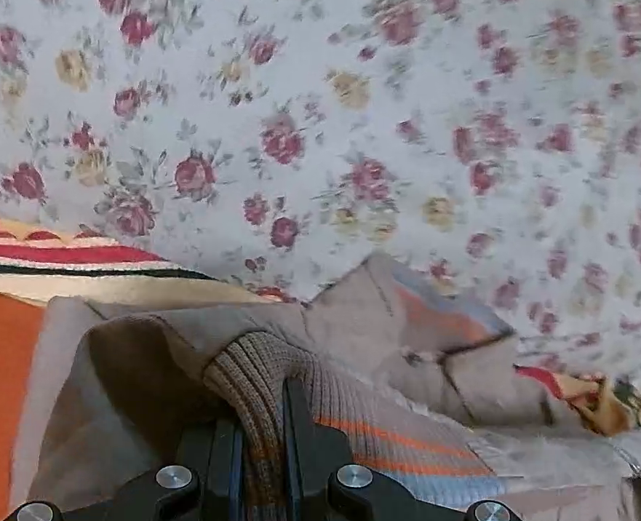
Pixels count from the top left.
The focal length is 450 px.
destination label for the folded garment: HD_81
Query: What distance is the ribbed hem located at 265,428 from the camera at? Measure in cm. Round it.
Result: 10 cm
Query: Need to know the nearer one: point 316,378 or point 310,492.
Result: point 310,492
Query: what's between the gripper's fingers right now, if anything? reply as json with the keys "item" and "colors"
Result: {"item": "ribbed knit fabric", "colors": ["brown", "orange", "blue"]}
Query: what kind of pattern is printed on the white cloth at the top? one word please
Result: floral
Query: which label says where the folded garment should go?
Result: the folded garment should go to HD_81.
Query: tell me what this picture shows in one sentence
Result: a black gripper is at a crumpled grey-brown piece of clothing with a striped ribbed band, with a white floral cloth behind it and some colourful striped fabric to the side.
